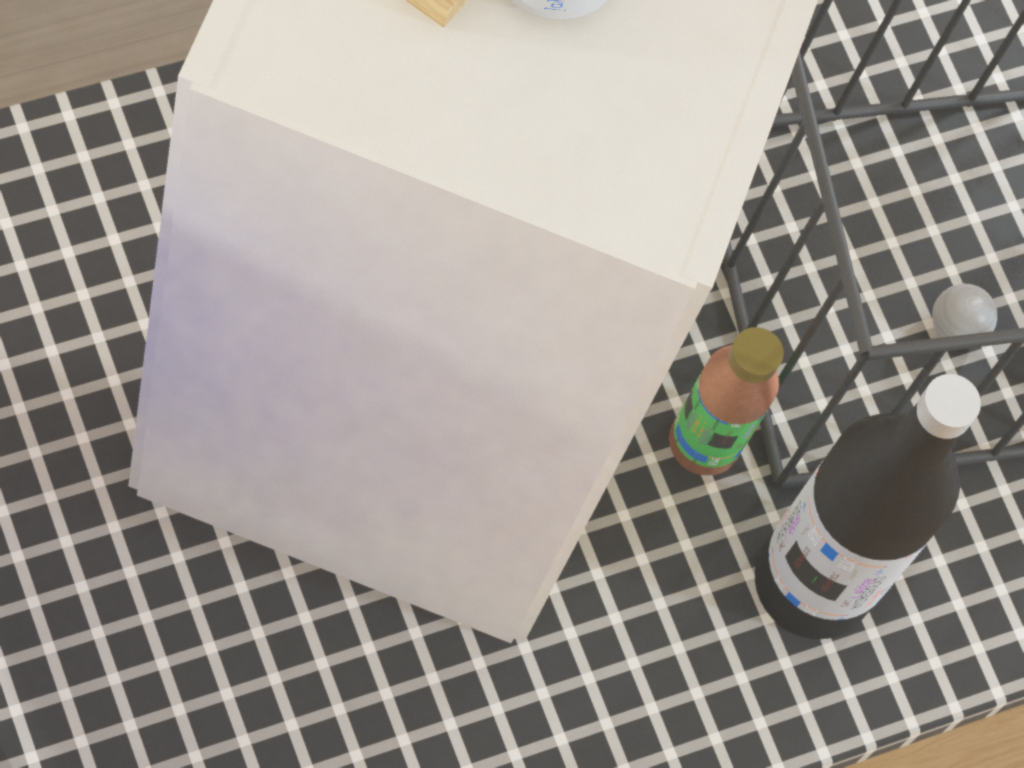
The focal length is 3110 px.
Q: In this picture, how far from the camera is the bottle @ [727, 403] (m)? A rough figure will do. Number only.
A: 1.8
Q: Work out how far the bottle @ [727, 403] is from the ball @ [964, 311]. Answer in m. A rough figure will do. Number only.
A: 0.2
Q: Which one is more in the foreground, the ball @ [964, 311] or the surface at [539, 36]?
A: surface at [539, 36]
